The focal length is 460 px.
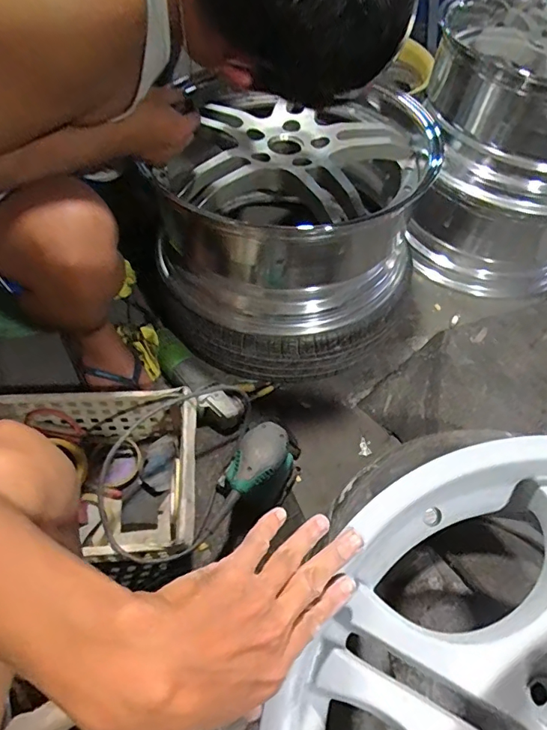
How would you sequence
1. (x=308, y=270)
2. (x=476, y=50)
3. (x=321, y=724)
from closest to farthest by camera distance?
(x=321, y=724)
(x=308, y=270)
(x=476, y=50)

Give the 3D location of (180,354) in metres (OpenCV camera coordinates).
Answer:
(-0.181, -0.020, 0.891)

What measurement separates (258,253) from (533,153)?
59.0cm

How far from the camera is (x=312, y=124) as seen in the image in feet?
2.591

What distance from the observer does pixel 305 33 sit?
44.5 centimetres

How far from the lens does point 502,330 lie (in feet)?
3.335

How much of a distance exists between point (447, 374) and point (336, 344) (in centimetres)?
28.4

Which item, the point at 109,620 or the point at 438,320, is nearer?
the point at 109,620

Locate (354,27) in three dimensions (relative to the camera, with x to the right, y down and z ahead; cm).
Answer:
(7.8, -32.4, 44.2)

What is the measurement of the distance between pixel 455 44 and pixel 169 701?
107.5 cm

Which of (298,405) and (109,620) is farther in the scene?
(298,405)

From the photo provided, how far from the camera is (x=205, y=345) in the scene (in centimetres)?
84.9

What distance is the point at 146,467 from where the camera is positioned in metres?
0.769

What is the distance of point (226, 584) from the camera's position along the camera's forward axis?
0.856 feet

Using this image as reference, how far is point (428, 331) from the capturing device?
1.015 meters

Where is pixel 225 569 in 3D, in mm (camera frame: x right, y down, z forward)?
(-28, 121, 273)

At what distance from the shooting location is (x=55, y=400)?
723 millimetres

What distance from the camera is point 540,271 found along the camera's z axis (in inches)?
42.44

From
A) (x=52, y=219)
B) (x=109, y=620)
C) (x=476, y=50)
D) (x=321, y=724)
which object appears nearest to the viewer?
(x=109, y=620)

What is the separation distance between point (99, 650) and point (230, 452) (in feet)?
1.972

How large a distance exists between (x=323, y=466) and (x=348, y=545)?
0.495 meters

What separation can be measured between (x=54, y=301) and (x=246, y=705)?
1.732 ft

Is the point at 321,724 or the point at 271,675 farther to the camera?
the point at 321,724
